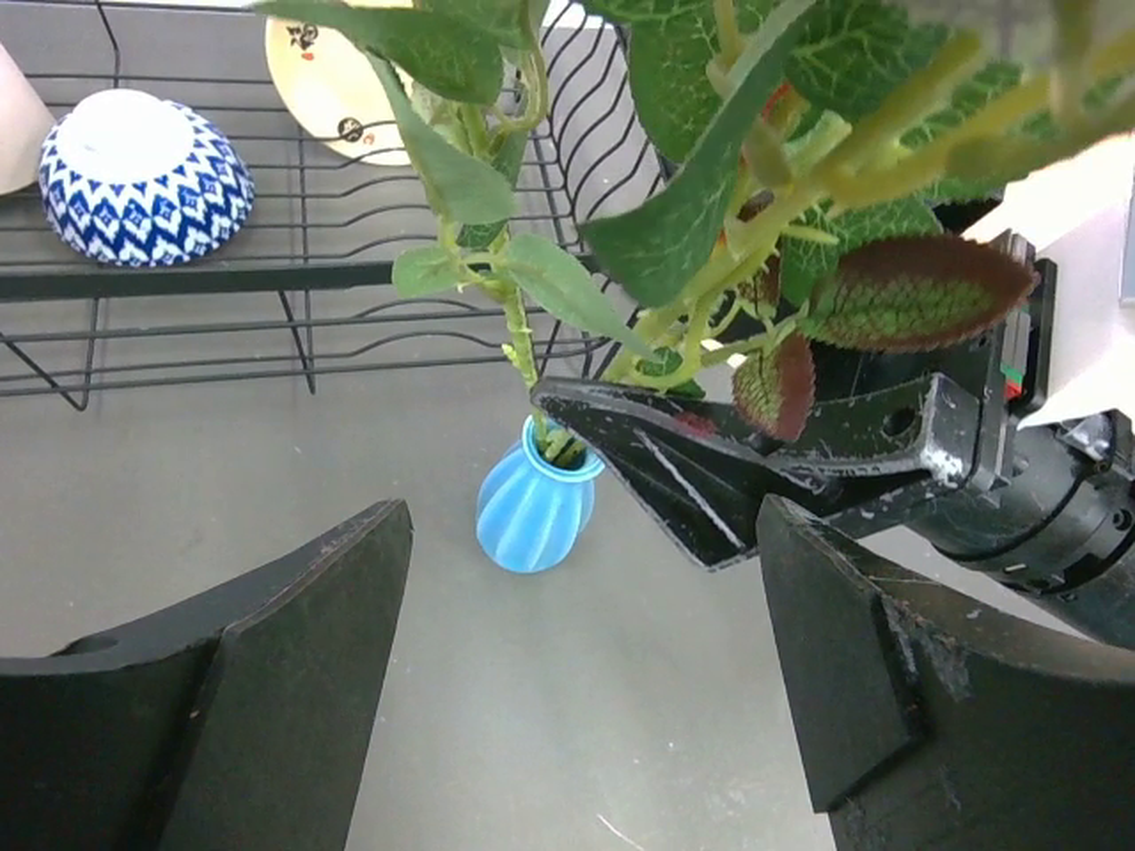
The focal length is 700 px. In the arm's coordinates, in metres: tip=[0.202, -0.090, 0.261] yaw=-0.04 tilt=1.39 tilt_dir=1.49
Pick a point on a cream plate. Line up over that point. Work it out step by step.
Cream plate: at (328, 87)
Going straight down, the gripper lands at: (486, 694)
Gap right in the picture: about -0.141 m
Gap up in the picture: about 0.378 m
Picture right, in the arm's axes = (cos(yaw), sin(yaw)) = (cos(-0.04), sin(-0.04)) = (0.999, -0.040)
Picture up, in the arm's axes = (-sin(yaw), cos(yaw)) = (0.040, 0.999)
Move = gap right * picture right + gap up * picture up = -0.141 * (0.999, -0.040) + 0.378 * (0.040, 0.999) = (-0.126, 0.383) m
New position = tip + move = (0.202, -0.090) + (-0.126, 0.383) = (0.076, 0.293) m
Distance to move = sqrt((-0.126)^2 + 0.383^2) = 0.403 m
Lined up to begin with (within 0.02 m)? 0.403 >= 0.02, so no
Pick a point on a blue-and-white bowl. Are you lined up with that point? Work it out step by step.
Blue-and-white bowl: at (144, 185)
Going straight down, the gripper lands at: (486, 694)
Gap right in the picture: about -0.216 m
Gap up in the picture: about 0.249 m
Picture right, in the arm's axes = (cos(yaw), sin(yaw)) = (cos(-0.04), sin(-0.04)) = (0.999, -0.040)
Picture up, in the arm's axes = (-sin(yaw), cos(yaw)) = (0.040, 0.999)
Move = gap right * picture right + gap up * picture up = -0.216 * (0.999, -0.040) + 0.249 * (0.040, 0.999) = (-0.206, 0.257) m
New position = tip + move = (0.202, -0.090) + (-0.206, 0.257) = (-0.004, 0.167) m
Distance to move = sqrt((-0.206)^2 + 0.257^2) = 0.329 m
Lined up (within 0.02 m)? 0.329 >= 0.02, so no
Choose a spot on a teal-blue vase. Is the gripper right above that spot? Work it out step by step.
Teal-blue vase: at (534, 504)
Going straight down, the gripper lands at: (486, 694)
Gap right in the picture: about 0.009 m
Gap up in the picture: about 0.069 m
Picture right, in the arm's axes = (cos(yaw), sin(yaw)) = (cos(-0.04), sin(-0.04)) = (0.999, -0.040)
Picture up, in the arm's axes = (-sin(yaw), cos(yaw)) = (0.040, 0.999)
Move = gap right * picture right + gap up * picture up = 0.009 * (0.999, -0.040) + 0.069 * (0.040, 0.999) = (0.012, 0.069) m
New position = tip + move = (0.202, -0.090) + (0.012, 0.069) = (0.214, -0.021) m
Distance to move = sqrt(0.012^2 + 0.069^2) = 0.070 m
Lined up (within 0.02 m)? 0.070 >= 0.02, so no
